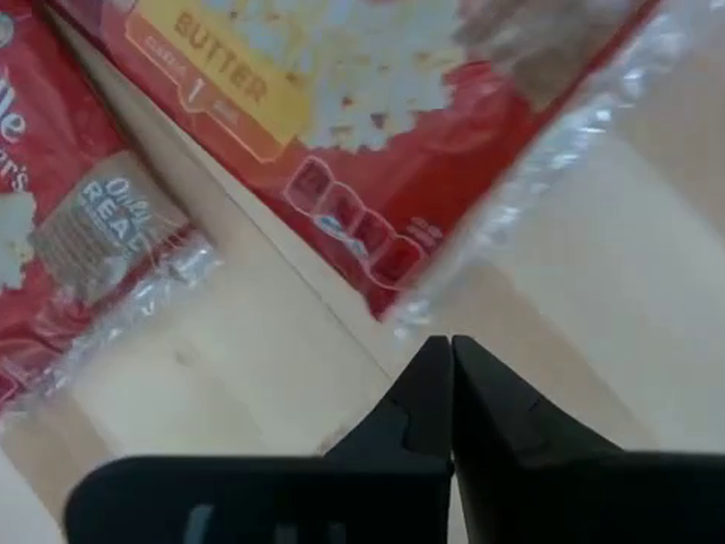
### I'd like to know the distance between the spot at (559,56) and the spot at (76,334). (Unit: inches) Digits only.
6.1

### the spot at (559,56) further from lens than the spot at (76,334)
No

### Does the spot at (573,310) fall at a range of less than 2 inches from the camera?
No

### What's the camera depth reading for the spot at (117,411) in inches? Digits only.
6.5

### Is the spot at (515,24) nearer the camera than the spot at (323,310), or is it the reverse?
spot at (515,24)

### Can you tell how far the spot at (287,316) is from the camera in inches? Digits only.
5.6

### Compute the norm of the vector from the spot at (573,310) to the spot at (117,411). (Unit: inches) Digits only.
5.7

